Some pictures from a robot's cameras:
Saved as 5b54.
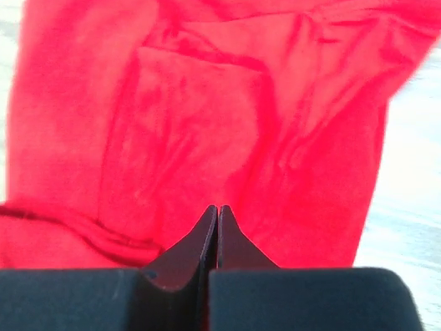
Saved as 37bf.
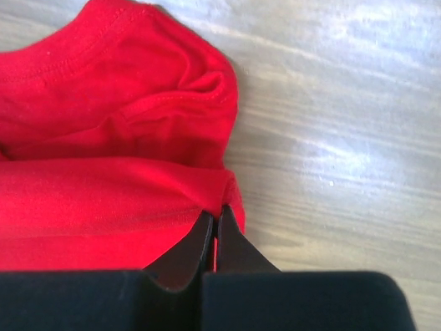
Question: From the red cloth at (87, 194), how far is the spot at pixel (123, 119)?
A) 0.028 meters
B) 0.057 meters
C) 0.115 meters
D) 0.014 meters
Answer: B

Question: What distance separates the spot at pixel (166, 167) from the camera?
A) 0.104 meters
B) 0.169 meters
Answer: B

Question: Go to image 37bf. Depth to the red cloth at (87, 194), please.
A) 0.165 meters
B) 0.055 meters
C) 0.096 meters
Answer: A

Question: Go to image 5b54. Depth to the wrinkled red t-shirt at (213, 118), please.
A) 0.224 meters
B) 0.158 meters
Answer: A

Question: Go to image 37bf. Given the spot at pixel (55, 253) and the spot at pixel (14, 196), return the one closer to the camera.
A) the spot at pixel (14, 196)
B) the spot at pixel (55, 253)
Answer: A

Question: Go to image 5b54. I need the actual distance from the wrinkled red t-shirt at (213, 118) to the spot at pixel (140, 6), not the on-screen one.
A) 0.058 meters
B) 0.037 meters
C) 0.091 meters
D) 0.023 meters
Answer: C

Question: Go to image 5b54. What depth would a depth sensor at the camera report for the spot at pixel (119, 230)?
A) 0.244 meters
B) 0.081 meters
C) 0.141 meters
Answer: A

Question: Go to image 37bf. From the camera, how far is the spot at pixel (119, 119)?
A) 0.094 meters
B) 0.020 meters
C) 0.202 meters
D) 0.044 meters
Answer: C

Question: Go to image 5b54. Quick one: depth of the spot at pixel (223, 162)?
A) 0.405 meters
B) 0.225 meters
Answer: B

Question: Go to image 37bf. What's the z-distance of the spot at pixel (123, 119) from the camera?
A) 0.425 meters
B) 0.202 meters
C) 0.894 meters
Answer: B

